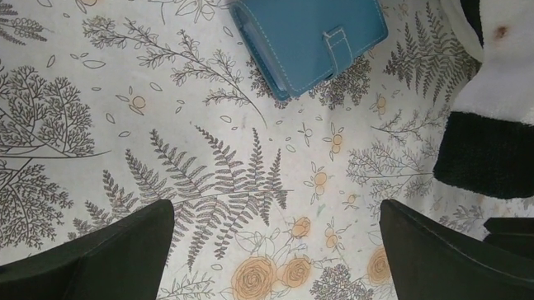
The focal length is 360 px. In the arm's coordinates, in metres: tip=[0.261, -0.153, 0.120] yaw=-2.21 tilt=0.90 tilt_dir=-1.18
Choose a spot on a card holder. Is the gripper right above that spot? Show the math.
Card holder: at (309, 20)
Where the gripper would land: (191, 166)
Offset right in the picture ≈ 0.075 m
Offset up in the picture ≈ 0.098 m
Picture right, in the arm's axes = (cos(yaw), sin(yaw)) = (cos(-2.21), sin(-2.21)) = (-0.597, -0.803)
Picture up, in the arm's axes = (-sin(yaw), cos(yaw)) = (0.803, -0.597)
Move = offset right * picture right + offset up * picture up = 0.075 * (-0.597, -0.803) + 0.098 * (0.803, -0.597) = (0.034, -0.119) m
New position = tip + move = (0.261, -0.153) + (0.034, -0.119) = (0.295, -0.272) m
Length of the move = sqrt(0.034^2 + (-0.119)^2) = 0.124 m
Lined up (within 0.02 m)? 0.124 >= 0.02, so no
